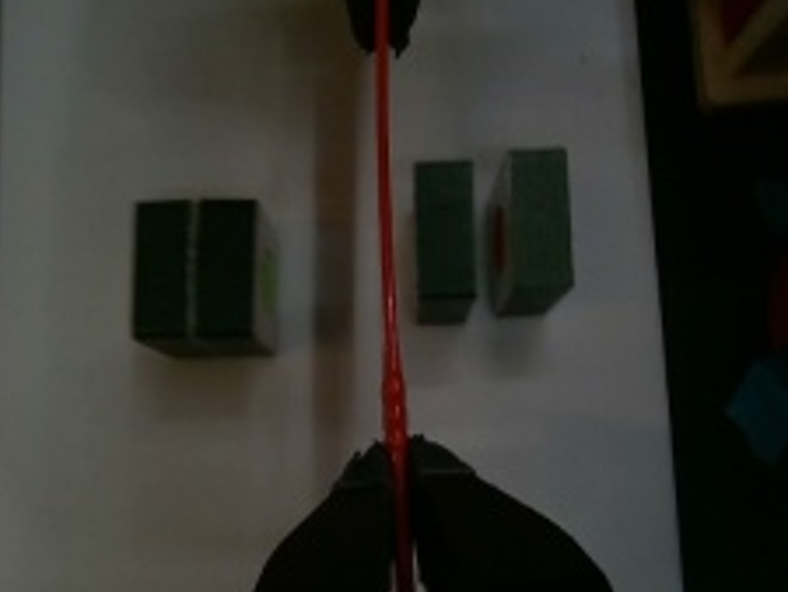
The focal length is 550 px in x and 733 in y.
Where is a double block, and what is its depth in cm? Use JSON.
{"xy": [201, 274], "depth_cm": 17.3}
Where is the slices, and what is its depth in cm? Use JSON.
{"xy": [446, 239], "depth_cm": 18.0}
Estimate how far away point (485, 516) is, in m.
0.091
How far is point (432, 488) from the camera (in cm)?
10.1
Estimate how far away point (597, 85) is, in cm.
21.8
